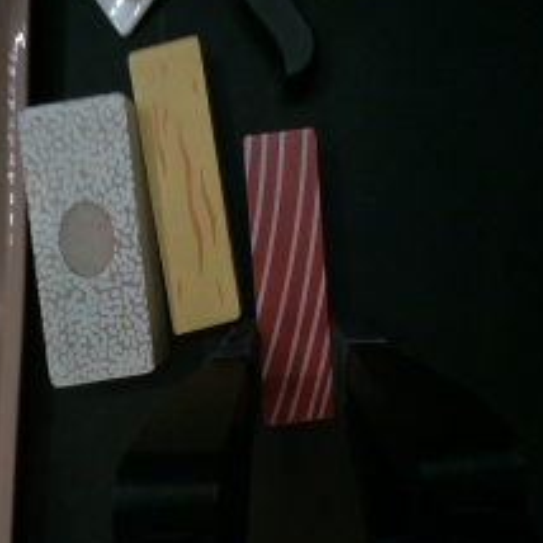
> Could you estimate how far pixel (52, 475) is from the camera?
141 mm.
> How far does the camera sit from pixel (277, 435)?
143 mm.
> Depth to pixel (59, 72), please.
140 mm.
